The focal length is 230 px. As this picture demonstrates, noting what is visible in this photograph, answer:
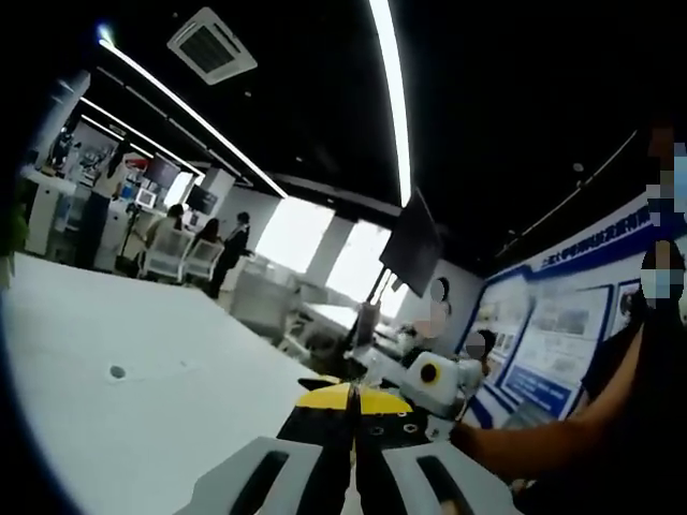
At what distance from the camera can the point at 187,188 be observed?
474.0 cm

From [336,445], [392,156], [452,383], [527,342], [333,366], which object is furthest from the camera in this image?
[392,156]

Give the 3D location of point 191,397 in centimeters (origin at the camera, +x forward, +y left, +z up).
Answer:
(36.0, 36.8, -26.9)

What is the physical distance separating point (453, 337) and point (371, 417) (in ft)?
14.653

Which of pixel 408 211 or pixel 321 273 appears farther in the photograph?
pixel 321 273

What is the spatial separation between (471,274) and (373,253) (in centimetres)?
211.5

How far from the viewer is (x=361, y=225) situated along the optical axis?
4894 mm

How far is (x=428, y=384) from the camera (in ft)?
0.762

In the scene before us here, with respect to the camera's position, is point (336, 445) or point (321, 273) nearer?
point (336, 445)

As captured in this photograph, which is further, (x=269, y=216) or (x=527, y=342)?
(x=269, y=216)

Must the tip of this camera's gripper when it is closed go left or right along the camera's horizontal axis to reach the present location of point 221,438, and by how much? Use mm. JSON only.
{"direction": "left", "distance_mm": 261}

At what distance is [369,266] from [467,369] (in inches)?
176.54

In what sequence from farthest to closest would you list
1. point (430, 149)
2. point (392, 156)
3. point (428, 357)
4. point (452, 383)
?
point (392, 156)
point (430, 149)
point (428, 357)
point (452, 383)

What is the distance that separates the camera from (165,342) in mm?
470

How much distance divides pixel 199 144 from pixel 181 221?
3.295 meters

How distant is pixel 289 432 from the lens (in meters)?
0.065

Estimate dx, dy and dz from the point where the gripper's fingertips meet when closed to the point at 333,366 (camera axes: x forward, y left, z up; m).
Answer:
(0.876, 0.099, -0.359)

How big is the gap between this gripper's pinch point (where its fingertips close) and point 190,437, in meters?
0.410

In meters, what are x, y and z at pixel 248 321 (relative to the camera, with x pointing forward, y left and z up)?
(1.454, 0.748, -0.303)

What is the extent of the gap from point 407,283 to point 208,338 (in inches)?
35.13

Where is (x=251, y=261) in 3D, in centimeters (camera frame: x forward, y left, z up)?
(419.6, 205.7, 33.8)

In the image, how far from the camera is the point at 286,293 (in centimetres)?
161.8

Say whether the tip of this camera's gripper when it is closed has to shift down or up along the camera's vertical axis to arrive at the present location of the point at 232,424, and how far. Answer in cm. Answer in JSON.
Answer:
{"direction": "down", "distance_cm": 26.6}

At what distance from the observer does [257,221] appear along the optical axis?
5118 millimetres

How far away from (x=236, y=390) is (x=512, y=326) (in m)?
2.768

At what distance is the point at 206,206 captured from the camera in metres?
2.856

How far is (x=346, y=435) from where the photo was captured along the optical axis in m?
0.068
